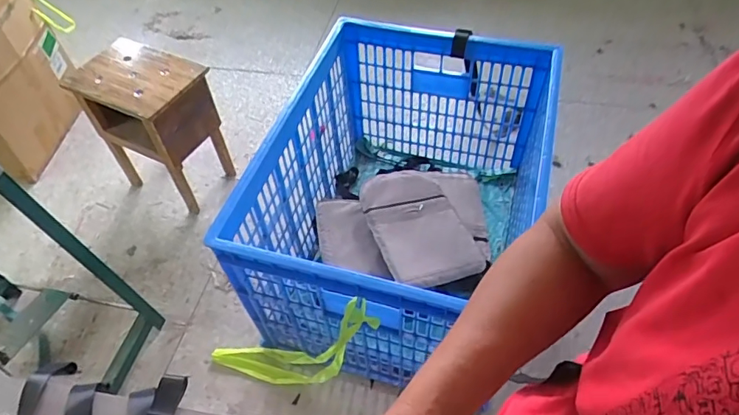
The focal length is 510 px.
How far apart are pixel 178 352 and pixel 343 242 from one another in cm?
55.2

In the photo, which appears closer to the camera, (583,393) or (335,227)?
(583,393)

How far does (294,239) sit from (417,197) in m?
0.37

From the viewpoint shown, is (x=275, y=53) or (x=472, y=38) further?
(x=275, y=53)

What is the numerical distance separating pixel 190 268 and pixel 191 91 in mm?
530

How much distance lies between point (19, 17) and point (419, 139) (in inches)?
55.52

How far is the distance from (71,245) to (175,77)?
56.5 cm

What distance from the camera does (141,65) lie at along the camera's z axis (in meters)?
1.48

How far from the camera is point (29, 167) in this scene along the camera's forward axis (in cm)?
181.1

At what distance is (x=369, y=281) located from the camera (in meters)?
0.91

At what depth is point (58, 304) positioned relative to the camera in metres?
1.43

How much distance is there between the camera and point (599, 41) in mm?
1946

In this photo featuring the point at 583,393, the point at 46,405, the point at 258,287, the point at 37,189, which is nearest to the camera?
the point at 583,393

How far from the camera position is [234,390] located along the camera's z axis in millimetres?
1314

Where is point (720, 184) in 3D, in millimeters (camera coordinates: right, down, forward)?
(160, -10, 231)

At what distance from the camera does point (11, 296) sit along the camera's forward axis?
1.53m

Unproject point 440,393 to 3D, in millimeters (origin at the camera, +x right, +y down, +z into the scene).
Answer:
(43, 112, 306)

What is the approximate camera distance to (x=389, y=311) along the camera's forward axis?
1012 millimetres

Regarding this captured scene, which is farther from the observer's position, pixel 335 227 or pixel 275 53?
pixel 275 53

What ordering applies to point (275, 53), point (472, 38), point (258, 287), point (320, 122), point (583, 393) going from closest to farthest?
point (583, 393)
point (258, 287)
point (472, 38)
point (320, 122)
point (275, 53)

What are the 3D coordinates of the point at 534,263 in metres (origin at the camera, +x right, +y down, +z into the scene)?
(0.118, 0.040, 0.362)

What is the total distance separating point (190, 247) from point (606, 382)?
1.45m

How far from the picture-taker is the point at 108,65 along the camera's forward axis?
4.881 ft
